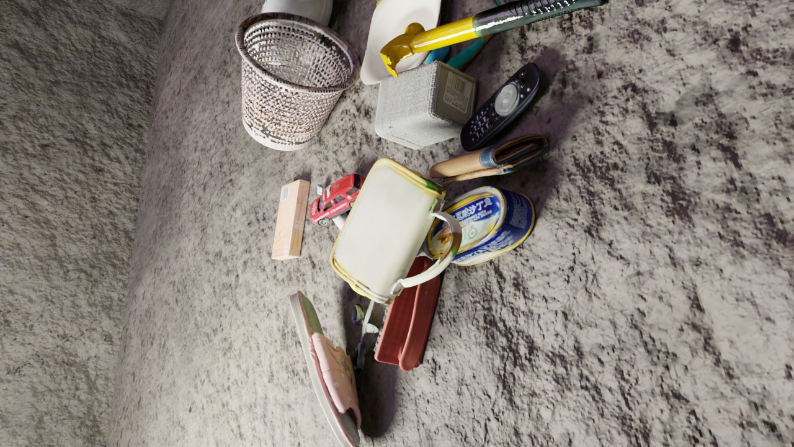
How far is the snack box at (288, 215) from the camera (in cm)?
115.9
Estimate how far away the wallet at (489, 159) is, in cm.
65.8
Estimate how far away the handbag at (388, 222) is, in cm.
70.0
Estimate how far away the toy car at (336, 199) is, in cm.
95.7
